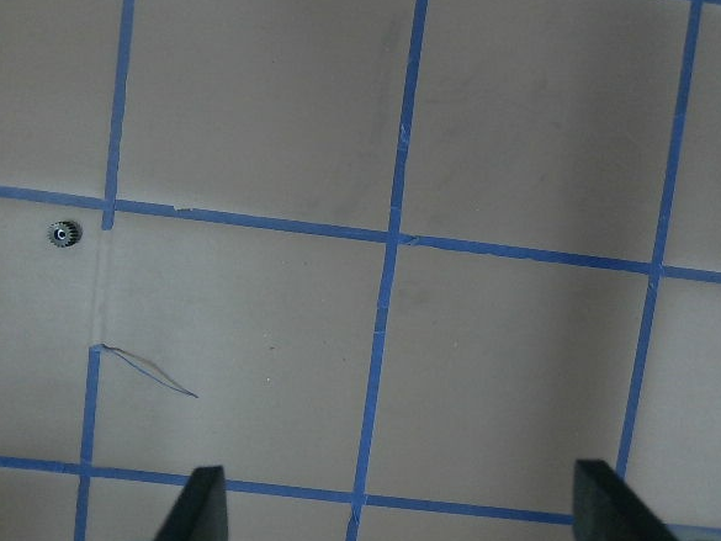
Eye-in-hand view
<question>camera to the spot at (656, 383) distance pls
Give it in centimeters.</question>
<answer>About 52.7 cm</answer>
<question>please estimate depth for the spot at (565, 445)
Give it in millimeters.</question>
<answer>About 529 mm</answer>
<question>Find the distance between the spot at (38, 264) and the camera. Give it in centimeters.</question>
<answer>About 49.3 cm</answer>
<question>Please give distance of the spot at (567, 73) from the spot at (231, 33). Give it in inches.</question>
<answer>About 11.4 in</answer>
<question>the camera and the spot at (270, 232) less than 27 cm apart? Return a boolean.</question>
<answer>False</answer>
